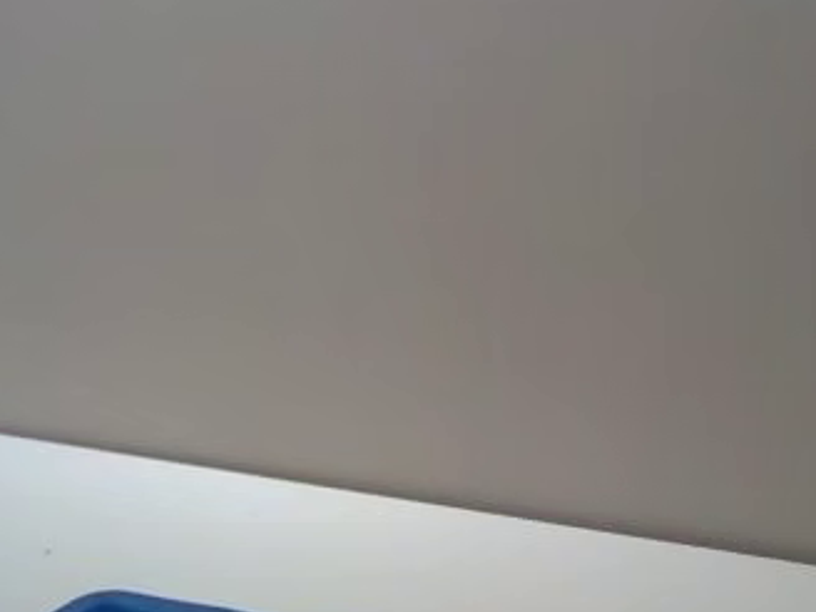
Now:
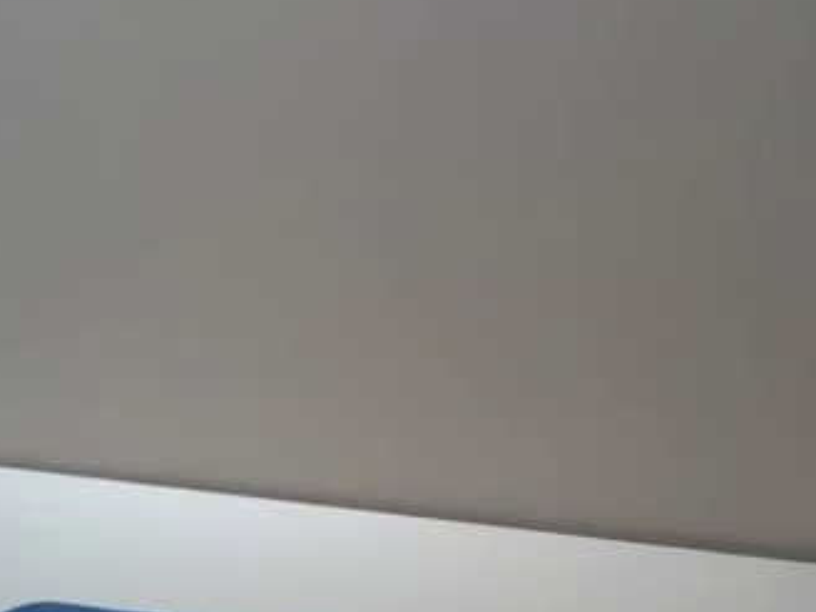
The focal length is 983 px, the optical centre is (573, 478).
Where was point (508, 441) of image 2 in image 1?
[581, 441]
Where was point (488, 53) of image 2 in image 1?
[577, 41]
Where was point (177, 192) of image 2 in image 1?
[255, 178]
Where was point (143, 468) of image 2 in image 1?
[210, 456]
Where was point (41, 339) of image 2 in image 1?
[114, 323]
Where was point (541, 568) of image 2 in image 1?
[611, 573]
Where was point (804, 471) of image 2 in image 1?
out of view
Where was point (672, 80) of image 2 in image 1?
[768, 72]
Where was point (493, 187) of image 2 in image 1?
[576, 179]
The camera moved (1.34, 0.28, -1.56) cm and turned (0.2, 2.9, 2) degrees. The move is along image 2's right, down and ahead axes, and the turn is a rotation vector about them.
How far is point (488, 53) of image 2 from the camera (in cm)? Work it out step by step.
In image 1: (577, 41)
Lens distortion: small
Corrected for the turn = (577, 41) rotated by (-0.2, -2.9, -2) degrees = (512, 45)
Parallax in x = 512 − 488 = 24 px
Pixels from centre = 512 − 573 = -61 px
Depth = (focal length × move right − pixels from centre × move ahead) / parallax = (983 × 1.34 − (-61) × (-1.56)) / 24 = (1317.22 − 95.16) / 24 = 1222.06 / 24 = 50.9 cm
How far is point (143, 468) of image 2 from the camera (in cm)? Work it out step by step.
In image 1: (210, 456)
Lens distortion: small
Corrected for the turn = (210, 456) rotated by (-0.2, -2.9, -2) degrees = (152, 473)
Parallax in x = 152 − 143 = 9 px, too small to triangulate
Estimated depth ≈ 65.5 cm
